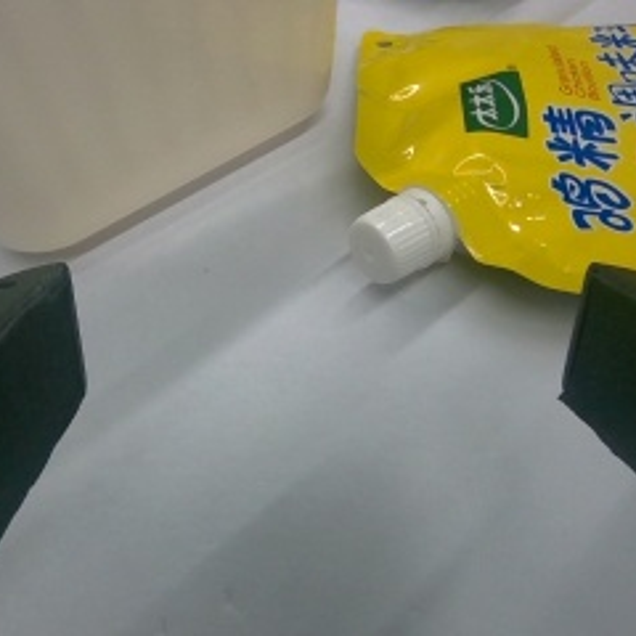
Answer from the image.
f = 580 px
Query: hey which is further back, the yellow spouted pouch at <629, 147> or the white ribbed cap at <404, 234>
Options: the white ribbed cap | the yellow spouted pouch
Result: the yellow spouted pouch
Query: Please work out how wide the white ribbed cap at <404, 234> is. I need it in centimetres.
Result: 1.9 centimetres.
